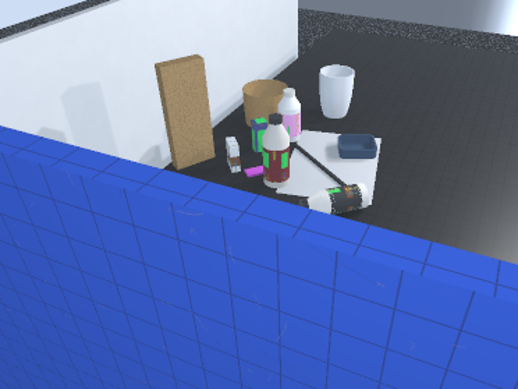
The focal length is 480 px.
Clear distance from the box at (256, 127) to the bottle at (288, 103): 5.0 cm
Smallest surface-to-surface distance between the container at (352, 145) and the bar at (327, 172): 6.2 cm
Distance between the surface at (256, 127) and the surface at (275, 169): 16.8 cm
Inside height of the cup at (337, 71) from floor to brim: 11.7 cm
